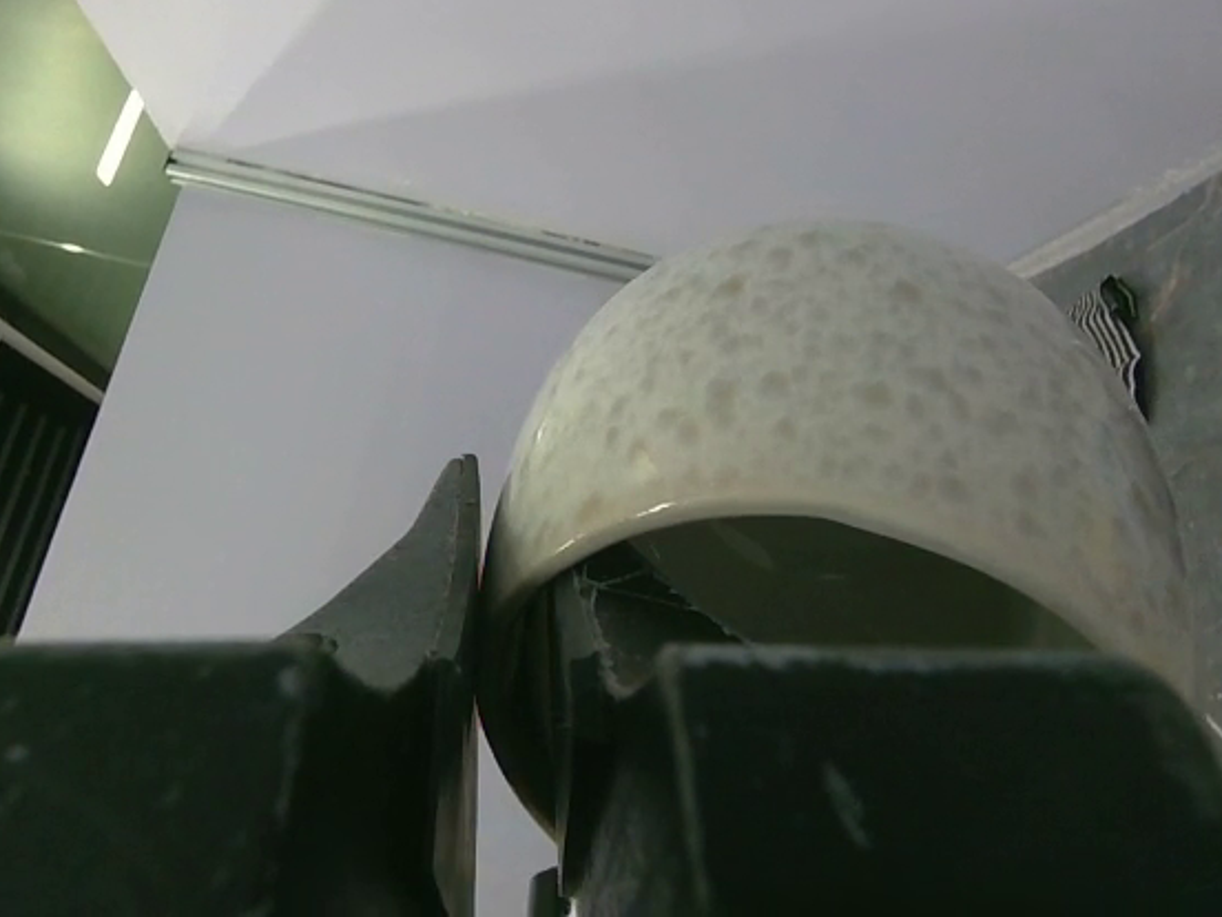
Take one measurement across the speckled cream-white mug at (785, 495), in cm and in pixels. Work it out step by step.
Real size ~ 8.2 cm
Opposite edges: (488, 552), (1146, 428)
Size in the image = sqrt((1146 - 488)**2 + (552 - 428)**2) = 670 px
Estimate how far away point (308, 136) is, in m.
0.937
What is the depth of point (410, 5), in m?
0.691
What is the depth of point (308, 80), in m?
0.834
